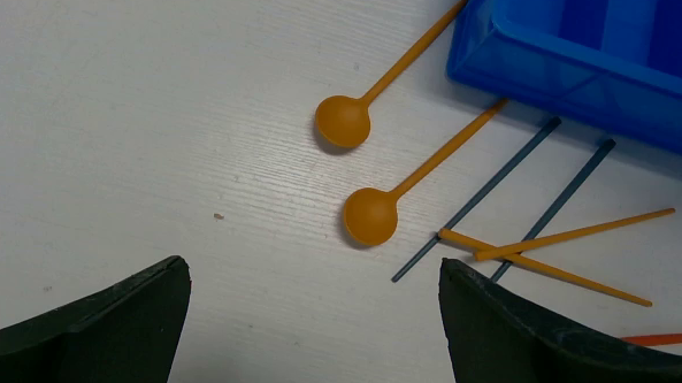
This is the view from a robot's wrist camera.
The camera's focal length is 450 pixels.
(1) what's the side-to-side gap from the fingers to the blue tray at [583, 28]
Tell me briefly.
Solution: 199mm right, more or less.
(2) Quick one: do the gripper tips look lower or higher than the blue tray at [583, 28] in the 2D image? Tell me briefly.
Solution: In the 2D image, the gripper tips appear lower than the blue tray at [583, 28].
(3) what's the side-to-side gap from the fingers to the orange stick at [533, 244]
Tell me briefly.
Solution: 162mm right, more or less.
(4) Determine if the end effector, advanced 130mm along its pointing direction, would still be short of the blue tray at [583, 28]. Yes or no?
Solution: Yes
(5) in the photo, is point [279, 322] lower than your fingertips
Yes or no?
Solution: Yes.
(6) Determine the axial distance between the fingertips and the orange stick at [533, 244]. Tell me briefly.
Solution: 122mm more.
